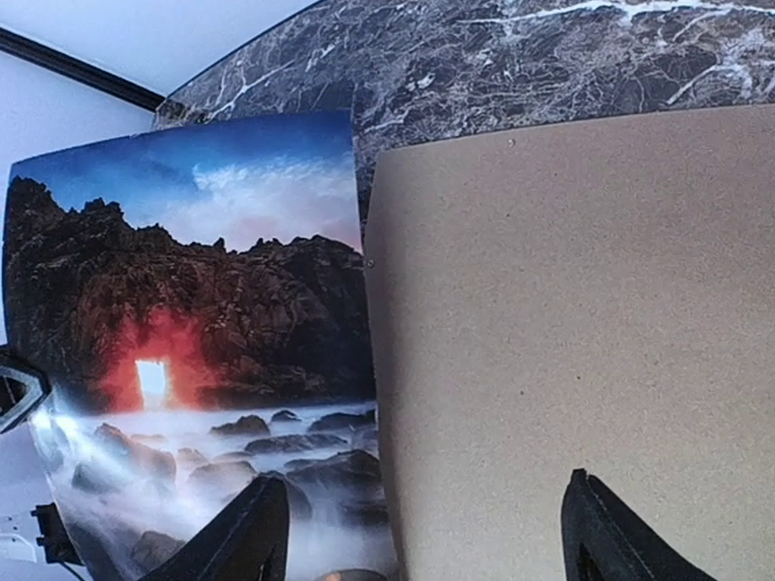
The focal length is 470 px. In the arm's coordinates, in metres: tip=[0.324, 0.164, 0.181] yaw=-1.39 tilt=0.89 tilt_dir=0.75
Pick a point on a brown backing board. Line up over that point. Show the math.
Brown backing board: pixel (597, 291)
Where the gripper would land: (600, 432)
Error right in the picture ≈ 0.003 m
Error up in the picture ≈ 0.078 m
Picture right, in the arm's axes = (cos(yaw), sin(yaw)) = (cos(-1.39), sin(-1.39)) = (0.180, -0.984)
Picture up, in the arm's axes = (-sin(yaw), cos(yaw)) = (0.984, 0.180)
Move = error right × picture right + error up × picture up = 0.003 × (0.180, -0.984) + 0.078 × (0.984, 0.180) = (0.077, 0.011) m
New position = tip + move = (0.324, 0.164) + (0.077, 0.011) = (0.401, 0.175) m
Length of the move = √(0.077² + 0.011²) = 0.078 m
Lined up before the move (within 0.02 m)? 0.078 ≥ 0.02, so no
